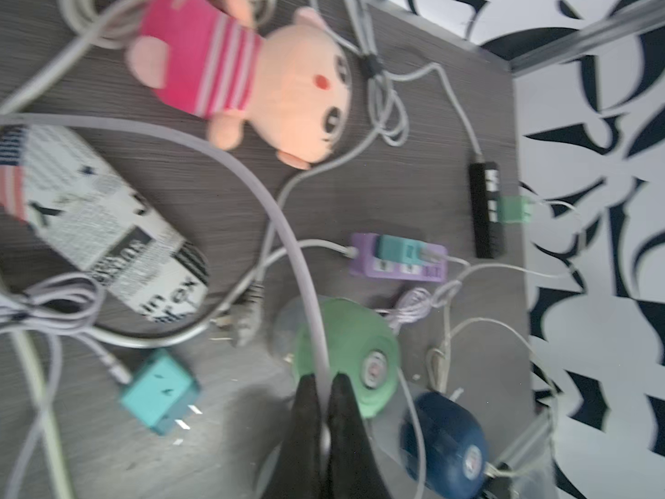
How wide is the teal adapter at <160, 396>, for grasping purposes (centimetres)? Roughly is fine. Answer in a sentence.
The physical width of the teal adapter at <160, 396> comes out to 5 centimetres.
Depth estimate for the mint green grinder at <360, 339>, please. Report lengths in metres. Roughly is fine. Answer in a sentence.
In camera coordinates, the mint green grinder at <360, 339> has a depth of 0.24 metres.
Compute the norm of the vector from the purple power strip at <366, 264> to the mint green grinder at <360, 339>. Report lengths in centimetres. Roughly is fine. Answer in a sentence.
A string stretched from the purple power strip at <366, 264> to the mint green grinder at <360, 339> would measure 12 centimetres.
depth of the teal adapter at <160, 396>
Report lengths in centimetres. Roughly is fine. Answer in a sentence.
The camera sees the teal adapter at <160, 396> at a depth of 23 centimetres.
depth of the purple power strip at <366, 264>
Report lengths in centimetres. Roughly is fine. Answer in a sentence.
The camera sees the purple power strip at <366, 264> at a depth of 35 centimetres.
